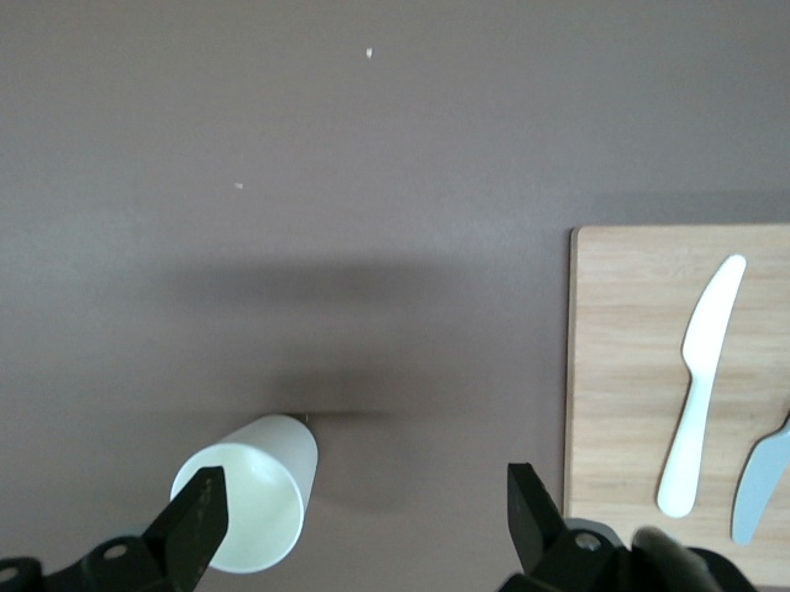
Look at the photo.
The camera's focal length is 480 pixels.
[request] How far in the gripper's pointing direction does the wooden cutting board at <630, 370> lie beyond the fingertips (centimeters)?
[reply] The wooden cutting board at <630, 370>: 14.5 centimeters.
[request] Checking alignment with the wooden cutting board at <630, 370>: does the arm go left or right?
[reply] The wooden cutting board at <630, 370>? right.
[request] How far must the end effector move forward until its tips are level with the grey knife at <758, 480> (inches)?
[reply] About 5.3 inches.
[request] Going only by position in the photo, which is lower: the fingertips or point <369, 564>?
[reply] In the photo, point <369, 564> appears lower than the fingertips.
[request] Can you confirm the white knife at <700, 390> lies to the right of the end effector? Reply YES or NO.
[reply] YES.
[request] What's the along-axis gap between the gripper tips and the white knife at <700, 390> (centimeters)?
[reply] The white knife at <700, 390> is 13.9 centimeters ahead.
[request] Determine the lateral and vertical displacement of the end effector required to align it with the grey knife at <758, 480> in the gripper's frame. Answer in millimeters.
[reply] Go 247 millimeters right and 75 millimeters down.
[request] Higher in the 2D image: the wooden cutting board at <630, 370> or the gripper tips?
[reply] The wooden cutting board at <630, 370> is higher in the 2D image.
